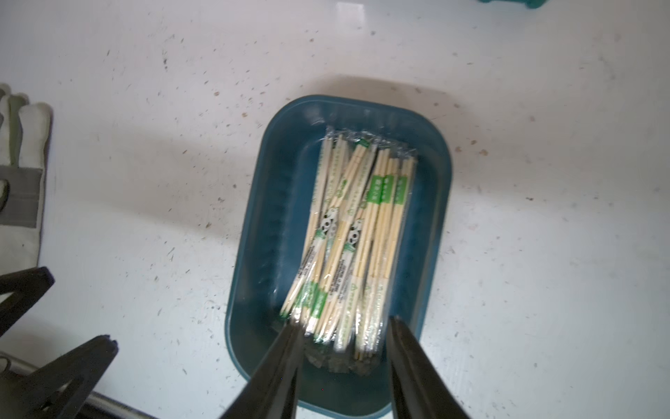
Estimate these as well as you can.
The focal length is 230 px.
**Question:** How far are the tips of the gripper jaws from the smooth plastic tray at pixel column 338, row 395, in millimeters?
**Answer:** Around 177 mm.

